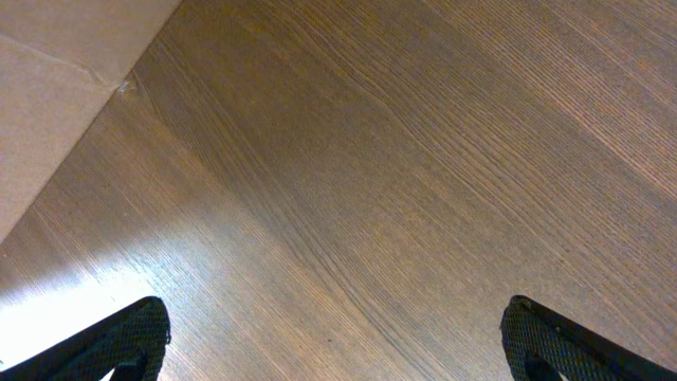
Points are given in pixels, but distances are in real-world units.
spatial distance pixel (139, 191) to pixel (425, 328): 13.9 in
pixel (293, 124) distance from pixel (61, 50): 9.5 in
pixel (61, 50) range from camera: 13.4 in
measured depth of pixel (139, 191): 15.8 in
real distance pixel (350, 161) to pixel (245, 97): 5.4 in
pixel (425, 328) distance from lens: 13.1 in
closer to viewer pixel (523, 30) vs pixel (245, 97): pixel (523, 30)
